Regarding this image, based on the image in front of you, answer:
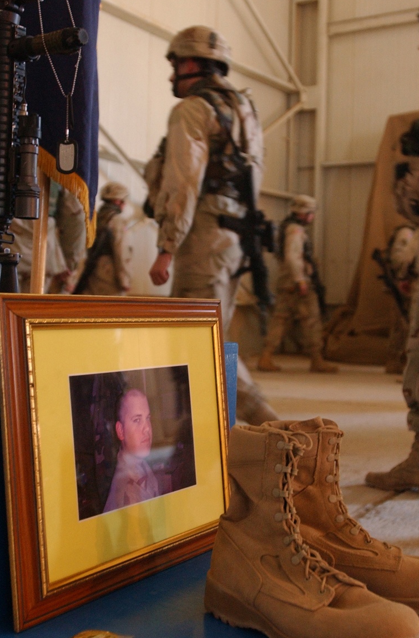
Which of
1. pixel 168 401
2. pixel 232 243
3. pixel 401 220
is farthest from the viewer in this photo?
pixel 401 220

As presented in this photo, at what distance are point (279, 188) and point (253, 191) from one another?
23.4 feet

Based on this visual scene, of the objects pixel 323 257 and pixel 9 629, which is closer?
pixel 9 629

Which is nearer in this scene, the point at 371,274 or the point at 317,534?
the point at 317,534

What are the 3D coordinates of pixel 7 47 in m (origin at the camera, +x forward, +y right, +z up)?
(1.10, -0.31, 0.41)

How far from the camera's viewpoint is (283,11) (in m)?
9.76

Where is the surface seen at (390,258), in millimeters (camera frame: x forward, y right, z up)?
(7102, 1769, 595)

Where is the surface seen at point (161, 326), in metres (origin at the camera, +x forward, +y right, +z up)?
(1.15, -0.08, -0.01)

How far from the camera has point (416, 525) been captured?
6.30ft

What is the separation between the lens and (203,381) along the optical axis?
1241 mm

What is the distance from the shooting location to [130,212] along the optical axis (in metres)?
7.24

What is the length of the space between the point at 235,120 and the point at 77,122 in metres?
1.36

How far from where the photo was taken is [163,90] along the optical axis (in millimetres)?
7715

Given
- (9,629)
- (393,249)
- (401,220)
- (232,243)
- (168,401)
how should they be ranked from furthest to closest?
(401,220) → (393,249) → (232,243) → (168,401) → (9,629)

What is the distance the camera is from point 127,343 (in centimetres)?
107

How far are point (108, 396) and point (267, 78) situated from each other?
29.0 ft

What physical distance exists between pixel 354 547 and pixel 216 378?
16.2 inches

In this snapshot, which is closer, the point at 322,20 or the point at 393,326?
the point at 393,326

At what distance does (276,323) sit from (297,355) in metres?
2.97

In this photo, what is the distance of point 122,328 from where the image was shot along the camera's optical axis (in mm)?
1067

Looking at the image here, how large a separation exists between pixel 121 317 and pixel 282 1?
9.73 m

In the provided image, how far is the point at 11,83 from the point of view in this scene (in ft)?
3.65

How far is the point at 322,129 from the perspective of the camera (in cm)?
968
